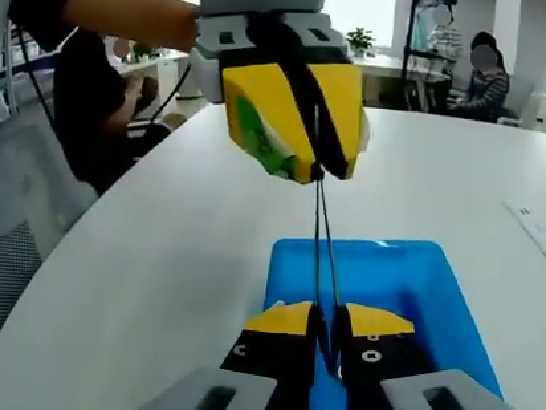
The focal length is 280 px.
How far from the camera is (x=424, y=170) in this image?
0.384 metres

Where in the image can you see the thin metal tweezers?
[317, 255]

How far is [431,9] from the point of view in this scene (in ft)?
4.162

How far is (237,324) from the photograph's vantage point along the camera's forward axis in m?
0.197

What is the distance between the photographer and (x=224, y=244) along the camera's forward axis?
0.272m

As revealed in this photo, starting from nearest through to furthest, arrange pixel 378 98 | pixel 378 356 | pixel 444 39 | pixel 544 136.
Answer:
pixel 378 356 → pixel 544 136 → pixel 444 39 → pixel 378 98

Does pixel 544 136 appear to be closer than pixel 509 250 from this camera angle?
No

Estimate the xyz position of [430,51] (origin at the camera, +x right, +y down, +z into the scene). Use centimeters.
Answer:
(97.5, -99.3, 139.3)

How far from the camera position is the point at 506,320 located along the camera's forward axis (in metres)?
0.158

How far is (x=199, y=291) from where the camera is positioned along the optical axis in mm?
224

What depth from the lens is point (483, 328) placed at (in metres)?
0.161

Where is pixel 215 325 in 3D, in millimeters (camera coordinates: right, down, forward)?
(-47, 91, 196)

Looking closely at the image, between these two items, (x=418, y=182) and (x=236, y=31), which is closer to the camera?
(x=236, y=31)

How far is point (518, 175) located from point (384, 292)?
39.8 cm

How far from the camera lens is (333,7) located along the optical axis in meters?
3.383

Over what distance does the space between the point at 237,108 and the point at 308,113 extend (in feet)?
0.076

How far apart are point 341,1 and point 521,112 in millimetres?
3164

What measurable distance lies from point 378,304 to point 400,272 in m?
0.031
